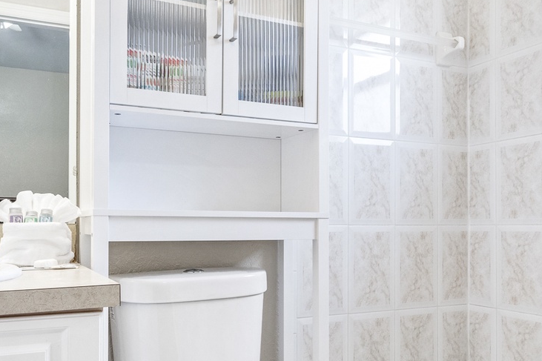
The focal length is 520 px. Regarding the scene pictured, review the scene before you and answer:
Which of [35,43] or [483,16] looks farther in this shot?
[483,16]

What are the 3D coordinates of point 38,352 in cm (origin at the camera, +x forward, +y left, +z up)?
(83, 39, -29)

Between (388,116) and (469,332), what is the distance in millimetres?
886

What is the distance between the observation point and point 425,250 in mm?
1974

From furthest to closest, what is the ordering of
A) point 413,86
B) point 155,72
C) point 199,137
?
point 413,86
point 199,137
point 155,72

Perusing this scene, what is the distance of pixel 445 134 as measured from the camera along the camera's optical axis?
6.76 feet

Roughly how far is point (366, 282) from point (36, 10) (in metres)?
1.34

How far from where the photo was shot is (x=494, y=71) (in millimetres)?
2008

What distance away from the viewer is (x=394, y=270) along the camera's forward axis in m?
1.90

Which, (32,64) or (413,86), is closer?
(32,64)

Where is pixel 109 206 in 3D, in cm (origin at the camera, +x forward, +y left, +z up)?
(141, 45, -7)

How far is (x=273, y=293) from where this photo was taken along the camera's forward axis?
5.65 feet

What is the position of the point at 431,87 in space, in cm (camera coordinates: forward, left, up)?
(205, -59, 34)

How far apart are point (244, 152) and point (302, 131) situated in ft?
0.68

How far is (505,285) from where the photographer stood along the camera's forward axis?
1.92m

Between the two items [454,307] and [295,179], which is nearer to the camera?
[295,179]

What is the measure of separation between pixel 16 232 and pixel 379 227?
1.20 metres

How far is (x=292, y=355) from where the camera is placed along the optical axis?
1.66m

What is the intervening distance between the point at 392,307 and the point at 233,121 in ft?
3.07

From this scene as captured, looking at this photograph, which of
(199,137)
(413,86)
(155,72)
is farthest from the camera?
(413,86)

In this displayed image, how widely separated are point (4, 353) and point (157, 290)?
502 millimetres

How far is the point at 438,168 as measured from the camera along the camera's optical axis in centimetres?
203

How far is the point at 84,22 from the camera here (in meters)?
1.45
